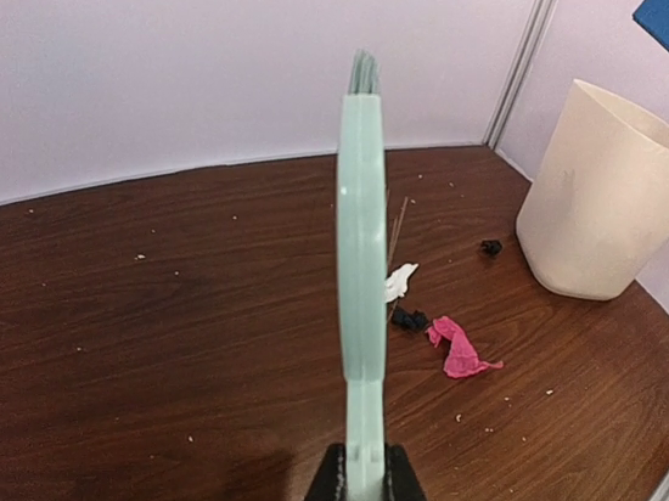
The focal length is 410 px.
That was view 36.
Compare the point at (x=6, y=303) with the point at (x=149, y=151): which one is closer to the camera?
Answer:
The point at (x=6, y=303)
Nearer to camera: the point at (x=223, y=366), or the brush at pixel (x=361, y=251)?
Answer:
The brush at pixel (x=361, y=251)
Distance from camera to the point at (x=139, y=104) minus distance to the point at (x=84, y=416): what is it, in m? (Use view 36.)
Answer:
0.221 m
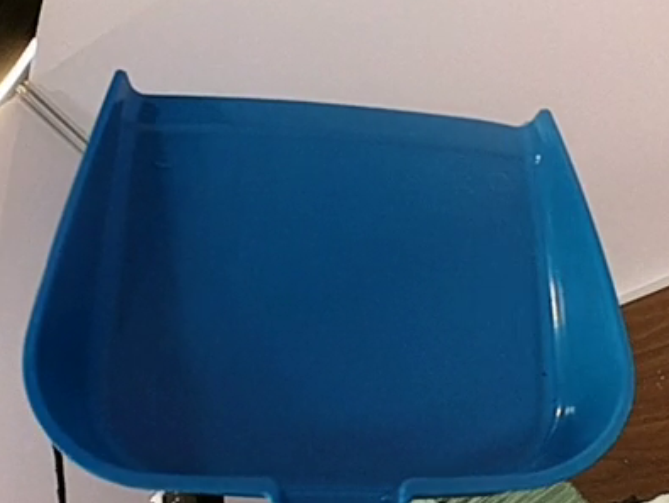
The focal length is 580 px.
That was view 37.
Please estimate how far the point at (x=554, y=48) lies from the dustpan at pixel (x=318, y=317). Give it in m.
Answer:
0.526 m
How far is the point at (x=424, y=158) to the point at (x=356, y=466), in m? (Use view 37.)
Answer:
0.081 m
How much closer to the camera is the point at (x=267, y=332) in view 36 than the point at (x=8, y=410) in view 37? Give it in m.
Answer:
0.379 m
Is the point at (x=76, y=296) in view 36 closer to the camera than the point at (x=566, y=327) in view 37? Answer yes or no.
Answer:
No
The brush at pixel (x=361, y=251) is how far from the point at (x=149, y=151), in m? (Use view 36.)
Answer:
0.598 m
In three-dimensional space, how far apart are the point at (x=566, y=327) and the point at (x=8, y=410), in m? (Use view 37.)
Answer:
0.913 m
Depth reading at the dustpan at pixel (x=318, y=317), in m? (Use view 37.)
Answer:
0.127 m
